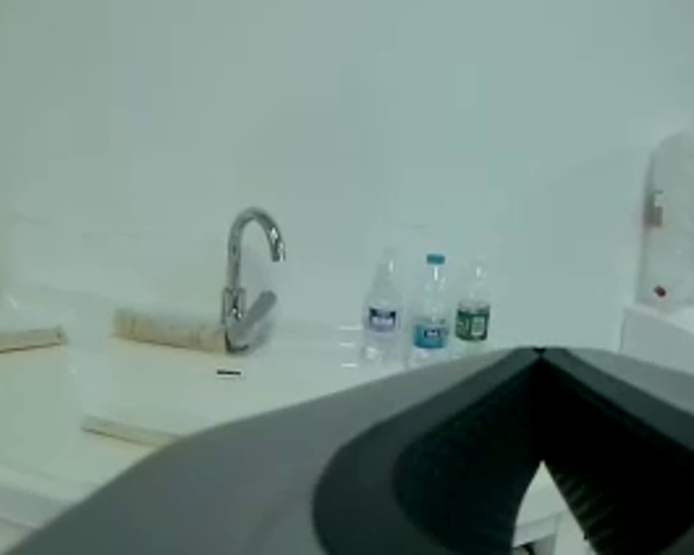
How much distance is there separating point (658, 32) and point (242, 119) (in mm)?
1151

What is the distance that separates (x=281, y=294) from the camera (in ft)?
2.813

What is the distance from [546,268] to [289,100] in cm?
68.9

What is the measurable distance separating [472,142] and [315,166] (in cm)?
33.6

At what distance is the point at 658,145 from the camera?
82.3cm

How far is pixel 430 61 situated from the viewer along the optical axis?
2.484ft

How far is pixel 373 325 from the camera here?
788mm

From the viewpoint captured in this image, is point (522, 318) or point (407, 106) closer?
point (407, 106)

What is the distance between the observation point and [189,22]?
2.395 feet

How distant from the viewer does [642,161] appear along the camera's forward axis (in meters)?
0.833

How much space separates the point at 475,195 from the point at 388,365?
396 millimetres

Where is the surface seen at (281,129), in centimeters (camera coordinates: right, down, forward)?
(-14.0, -27.7, 78.3)

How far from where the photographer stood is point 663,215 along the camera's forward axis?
79.0cm

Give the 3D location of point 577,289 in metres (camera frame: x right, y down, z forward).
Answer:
(0.561, 0.058, 0.904)

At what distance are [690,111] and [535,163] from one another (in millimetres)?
617

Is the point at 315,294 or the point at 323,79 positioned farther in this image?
the point at 315,294

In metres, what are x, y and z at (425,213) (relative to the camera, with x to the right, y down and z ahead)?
(0.159, -0.131, 0.833)

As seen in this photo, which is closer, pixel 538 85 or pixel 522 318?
pixel 538 85

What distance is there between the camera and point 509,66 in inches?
30.01

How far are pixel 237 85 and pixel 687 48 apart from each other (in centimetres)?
128.1

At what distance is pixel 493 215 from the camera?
0.844m
